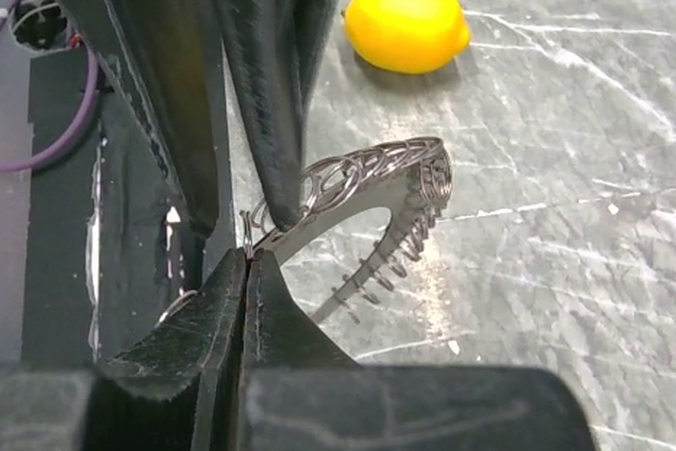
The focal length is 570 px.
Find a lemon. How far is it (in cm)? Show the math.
Location: (405, 21)
Edges: (344, 25), (466, 25)
Size in the image = 466 - 344 = 122 px
Actual size ≈ 8.5 cm
Depth = focal length * actual size / size in the image = 570 * 8.5 / 122 = 39.7 cm
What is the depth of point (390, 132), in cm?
42.1
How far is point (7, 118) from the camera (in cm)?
47.0
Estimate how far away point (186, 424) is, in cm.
4.7
